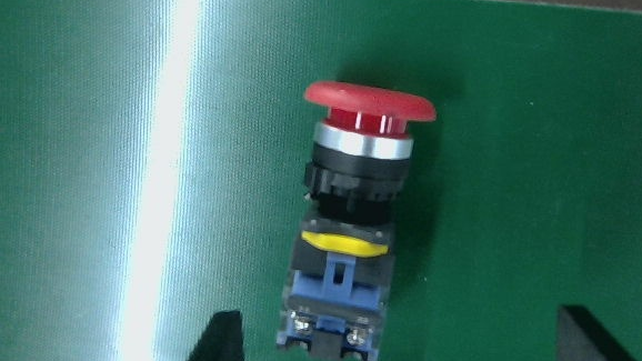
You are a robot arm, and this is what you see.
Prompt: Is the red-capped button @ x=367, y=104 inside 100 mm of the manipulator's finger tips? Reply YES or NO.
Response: YES

